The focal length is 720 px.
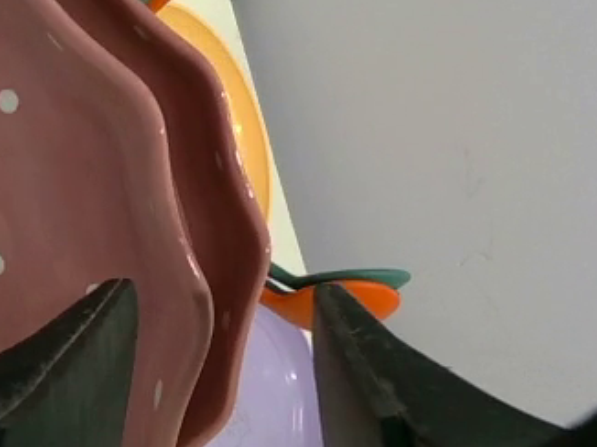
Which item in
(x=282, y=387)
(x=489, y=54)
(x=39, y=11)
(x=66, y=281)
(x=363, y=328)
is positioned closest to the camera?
(x=363, y=328)

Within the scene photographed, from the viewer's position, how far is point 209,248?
7.58 inches

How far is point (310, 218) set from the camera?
71.8cm

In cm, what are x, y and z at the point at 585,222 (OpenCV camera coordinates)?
(24.3, -0.1, 62.4)

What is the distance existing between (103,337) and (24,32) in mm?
87

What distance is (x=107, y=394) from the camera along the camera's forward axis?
0.124 m

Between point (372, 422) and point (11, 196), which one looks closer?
point (372, 422)

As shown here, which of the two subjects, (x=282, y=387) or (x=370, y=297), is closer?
(x=370, y=297)

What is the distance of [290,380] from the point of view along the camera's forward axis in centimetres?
57.5

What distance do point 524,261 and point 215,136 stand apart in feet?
1.697

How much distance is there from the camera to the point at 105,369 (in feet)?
0.399

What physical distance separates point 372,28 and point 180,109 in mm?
490

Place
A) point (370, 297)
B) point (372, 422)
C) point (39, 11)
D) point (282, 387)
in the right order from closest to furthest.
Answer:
1. point (372, 422)
2. point (39, 11)
3. point (370, 297)
4. point (282, 387)

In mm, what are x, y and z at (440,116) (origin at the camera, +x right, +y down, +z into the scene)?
(125, -95, 644)

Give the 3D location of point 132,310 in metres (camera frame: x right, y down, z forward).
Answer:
(-0.036, 0.019, 0.153)

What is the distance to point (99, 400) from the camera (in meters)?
0.117

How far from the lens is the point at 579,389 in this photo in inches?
26.18

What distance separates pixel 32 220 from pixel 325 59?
518 mm

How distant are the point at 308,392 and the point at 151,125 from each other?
452 mm

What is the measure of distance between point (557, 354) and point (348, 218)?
0.226m

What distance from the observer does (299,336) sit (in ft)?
1.937

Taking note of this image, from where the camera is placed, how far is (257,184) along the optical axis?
1.847 ft

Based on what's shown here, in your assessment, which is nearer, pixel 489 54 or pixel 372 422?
pixel 372 422
